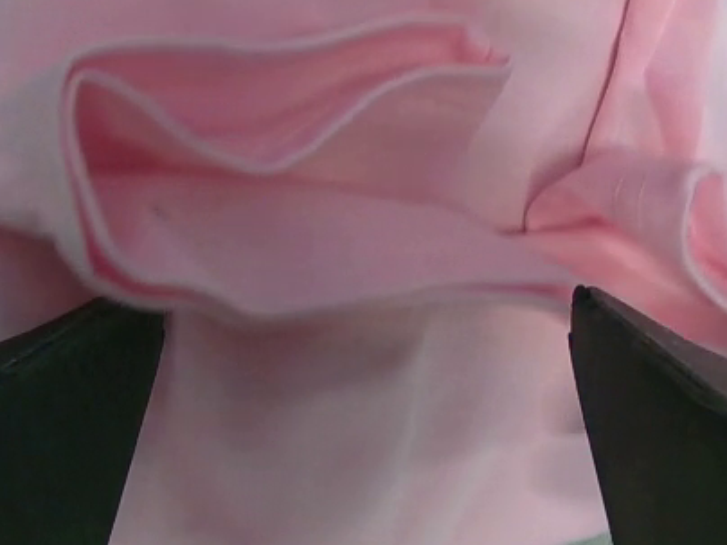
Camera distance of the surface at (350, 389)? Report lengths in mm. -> 174 mm.
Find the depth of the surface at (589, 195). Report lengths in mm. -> 184 mm.
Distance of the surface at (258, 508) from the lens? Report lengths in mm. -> 176 mm.
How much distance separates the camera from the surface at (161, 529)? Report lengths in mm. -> 170 mm.
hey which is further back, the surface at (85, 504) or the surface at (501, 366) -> The surface at (501, 366).
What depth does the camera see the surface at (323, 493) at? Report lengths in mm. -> 182 mm.
